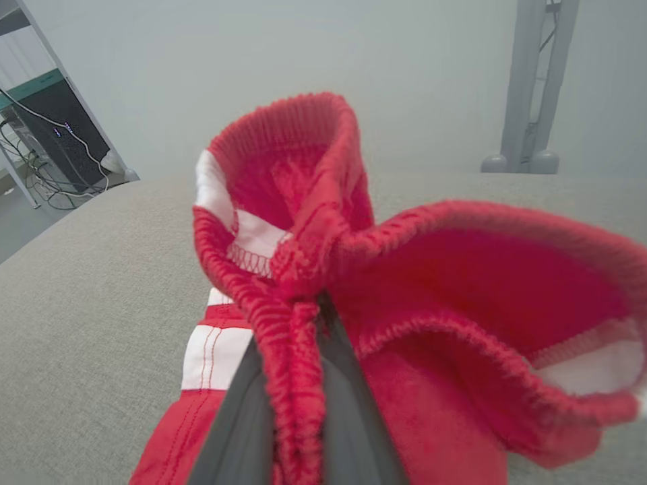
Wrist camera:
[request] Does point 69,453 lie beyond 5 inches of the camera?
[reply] Yes.
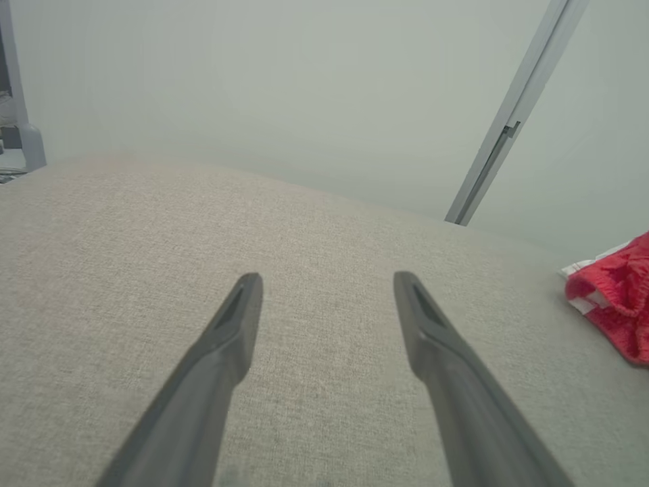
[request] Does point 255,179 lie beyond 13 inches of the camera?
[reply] Yes.
